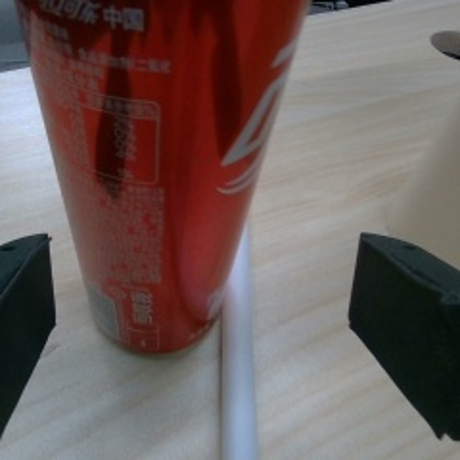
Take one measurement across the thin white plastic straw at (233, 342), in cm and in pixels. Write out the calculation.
True size ≈ 1.2 cm
Opposite edges: (221, 342), (252, 342)
Size in pixels = 252 − 221 = 31 px
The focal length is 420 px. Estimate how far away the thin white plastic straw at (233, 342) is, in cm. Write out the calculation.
Depth = focal length × true size / size in pixels = 420 × 1.2 / 31 = 16.3 cm
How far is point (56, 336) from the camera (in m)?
0.170
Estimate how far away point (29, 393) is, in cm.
15.6
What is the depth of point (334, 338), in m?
0.174
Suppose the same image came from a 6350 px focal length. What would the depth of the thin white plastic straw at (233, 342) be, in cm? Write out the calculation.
Depth = focal length × true size / size in pixels = 6350 × 1.2 / 31 = 245.8 cm
